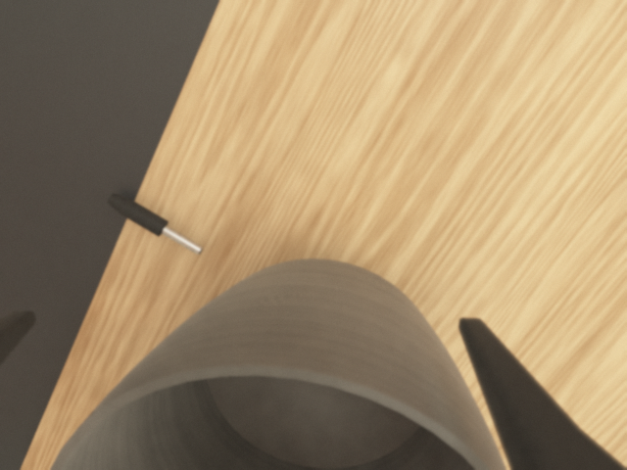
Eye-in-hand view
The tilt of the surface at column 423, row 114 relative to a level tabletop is 0 degrees.
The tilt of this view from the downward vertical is 19 degrees.
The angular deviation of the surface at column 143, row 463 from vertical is 7 degrees.
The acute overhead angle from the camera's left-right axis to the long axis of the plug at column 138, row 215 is 30 degrees.
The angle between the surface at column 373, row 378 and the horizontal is 89 degrees.
